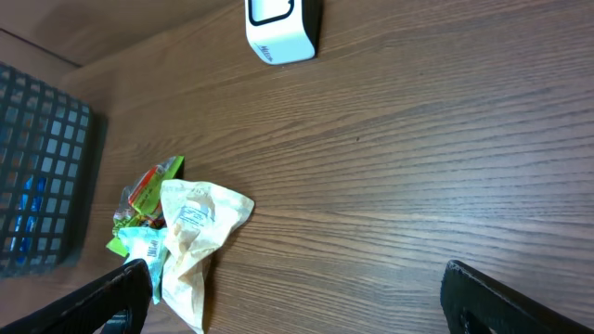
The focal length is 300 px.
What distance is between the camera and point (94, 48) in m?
0.790

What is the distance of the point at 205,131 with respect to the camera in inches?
19.74

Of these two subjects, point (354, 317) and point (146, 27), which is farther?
point (146, 27)

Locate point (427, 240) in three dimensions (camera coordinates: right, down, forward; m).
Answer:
(0.131, 0.074, 0.296)

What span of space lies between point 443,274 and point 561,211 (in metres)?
0.111

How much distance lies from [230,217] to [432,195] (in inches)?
9.72

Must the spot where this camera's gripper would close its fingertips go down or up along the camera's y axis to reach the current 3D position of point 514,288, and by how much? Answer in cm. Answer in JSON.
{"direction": "down", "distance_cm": 6.9}

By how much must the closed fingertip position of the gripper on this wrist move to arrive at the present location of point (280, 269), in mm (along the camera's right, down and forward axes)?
(-17, 93, 275)

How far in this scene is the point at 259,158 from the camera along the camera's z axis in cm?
42.9

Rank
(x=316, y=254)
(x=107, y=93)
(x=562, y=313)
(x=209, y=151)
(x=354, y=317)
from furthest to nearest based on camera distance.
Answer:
(x=107, y=93)
(x=209, y=151)
(x=316, y=254)
(x=354, y=317)
(x=562, y=313)

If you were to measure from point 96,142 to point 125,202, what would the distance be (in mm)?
306

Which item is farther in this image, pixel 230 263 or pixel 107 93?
pixel 107 93

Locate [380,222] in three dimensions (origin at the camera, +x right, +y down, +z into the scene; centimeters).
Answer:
(9.2, 6.1, 32.3)

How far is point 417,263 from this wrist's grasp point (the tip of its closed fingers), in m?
0.243

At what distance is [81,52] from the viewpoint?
0.816 metres

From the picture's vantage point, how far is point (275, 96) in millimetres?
442

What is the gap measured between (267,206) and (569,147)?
0.316 meters

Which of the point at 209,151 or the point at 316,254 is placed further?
the point at 209,151

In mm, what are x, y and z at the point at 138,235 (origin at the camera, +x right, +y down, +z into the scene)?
(-223, 100, 429)

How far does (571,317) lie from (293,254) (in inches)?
9.99

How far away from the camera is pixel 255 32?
404 millimetres

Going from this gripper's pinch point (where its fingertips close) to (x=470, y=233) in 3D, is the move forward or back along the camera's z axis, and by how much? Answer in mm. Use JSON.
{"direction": "forward", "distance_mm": 184}

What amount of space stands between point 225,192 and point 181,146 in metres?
0.170

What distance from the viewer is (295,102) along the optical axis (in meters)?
0.421

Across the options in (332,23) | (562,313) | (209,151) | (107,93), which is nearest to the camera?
(562,313)

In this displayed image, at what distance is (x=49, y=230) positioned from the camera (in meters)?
0.556

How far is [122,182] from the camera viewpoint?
23.28 inches
